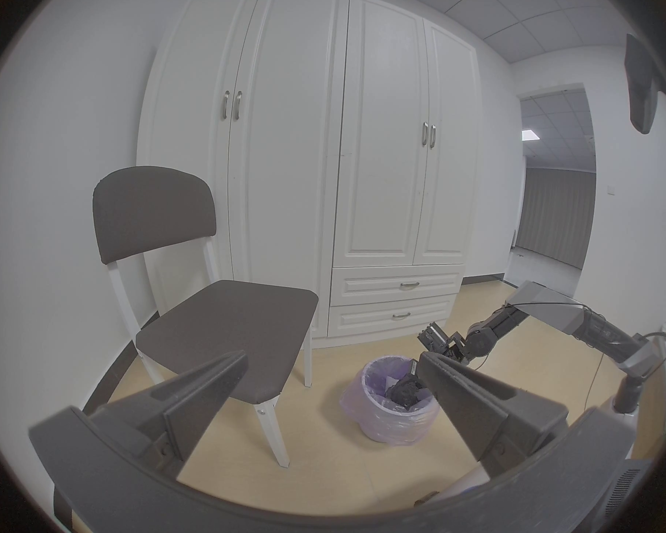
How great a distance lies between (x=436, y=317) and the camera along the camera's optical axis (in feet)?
3.477

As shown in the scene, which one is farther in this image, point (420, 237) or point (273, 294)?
point (420, 237)

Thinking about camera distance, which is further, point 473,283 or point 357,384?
point 473,283

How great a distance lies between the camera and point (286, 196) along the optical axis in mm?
650

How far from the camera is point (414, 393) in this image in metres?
0.450

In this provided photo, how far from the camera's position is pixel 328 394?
682mm

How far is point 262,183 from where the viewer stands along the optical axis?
61.3cm

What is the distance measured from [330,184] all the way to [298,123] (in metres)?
0.256

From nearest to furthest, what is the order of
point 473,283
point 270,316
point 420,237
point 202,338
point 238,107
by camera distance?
1. point 202,338
2. point 270,316
3. point 238,107
4. point 420,237
5. point 473,283

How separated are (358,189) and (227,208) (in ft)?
1.620

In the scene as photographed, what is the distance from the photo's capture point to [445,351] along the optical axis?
0.370m

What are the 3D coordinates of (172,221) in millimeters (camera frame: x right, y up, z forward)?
(-424, 116, 398)

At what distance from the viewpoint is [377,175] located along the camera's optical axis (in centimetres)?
69.7

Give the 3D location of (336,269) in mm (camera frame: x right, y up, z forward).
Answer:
(16, -14, 791)

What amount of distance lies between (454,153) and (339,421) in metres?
1.244

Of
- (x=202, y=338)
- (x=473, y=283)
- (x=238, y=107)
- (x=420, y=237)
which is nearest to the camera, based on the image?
(x=202, y=338)

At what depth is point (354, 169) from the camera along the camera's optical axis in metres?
0.670

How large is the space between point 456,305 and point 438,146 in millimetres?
1251

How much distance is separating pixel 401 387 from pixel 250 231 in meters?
0.716

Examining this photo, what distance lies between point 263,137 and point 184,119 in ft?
1.040

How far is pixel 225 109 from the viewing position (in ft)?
1.577

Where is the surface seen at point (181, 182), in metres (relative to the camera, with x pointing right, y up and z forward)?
(-0.427, 0.235, 0.417)

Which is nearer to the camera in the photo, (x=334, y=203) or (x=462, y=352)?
(x=462, y=352)
